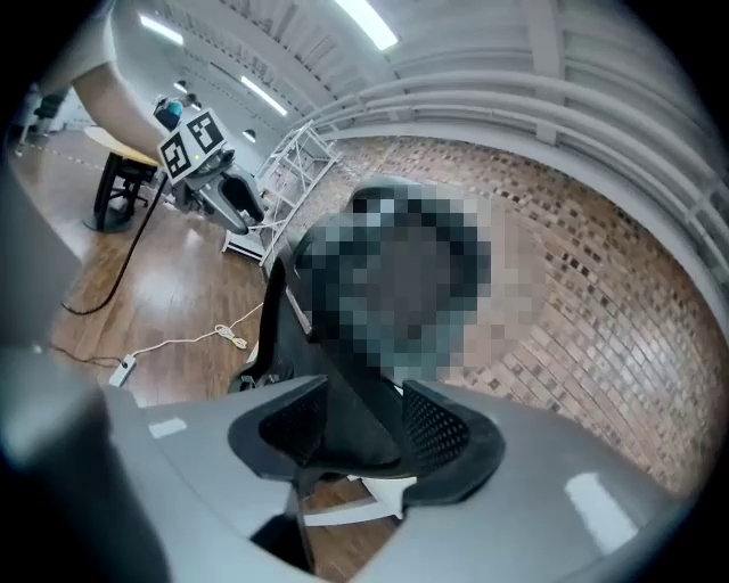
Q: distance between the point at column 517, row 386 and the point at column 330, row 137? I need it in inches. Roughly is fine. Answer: 164 inches
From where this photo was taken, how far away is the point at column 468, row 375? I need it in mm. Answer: It's about 730 millimetres away.
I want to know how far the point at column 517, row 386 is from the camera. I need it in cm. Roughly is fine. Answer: Roughly 59 centimetres from the viewpoint.
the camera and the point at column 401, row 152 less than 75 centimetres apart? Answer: Nope
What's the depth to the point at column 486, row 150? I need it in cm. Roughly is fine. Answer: Maybe 94 centimetres.
